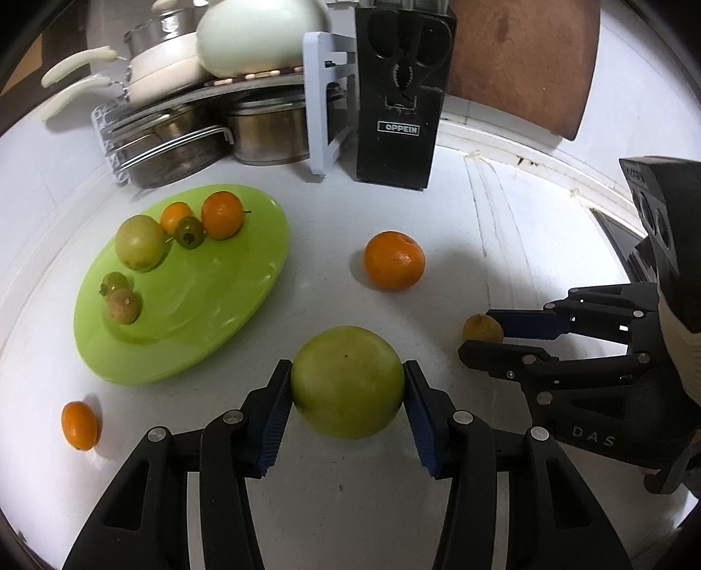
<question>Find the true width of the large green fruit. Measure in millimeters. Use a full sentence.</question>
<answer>The width across the large green fruit works out to 44 mm.</answer>
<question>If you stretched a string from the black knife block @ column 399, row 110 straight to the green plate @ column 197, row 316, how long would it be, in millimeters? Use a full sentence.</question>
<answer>The vector from the black knife block to the green plate has a length of 255 mm.</answer>
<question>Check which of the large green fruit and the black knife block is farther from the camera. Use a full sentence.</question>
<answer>Checking the large green fruit against the black knife block, the farther from the camera turns out to be the black knife block.</answer>
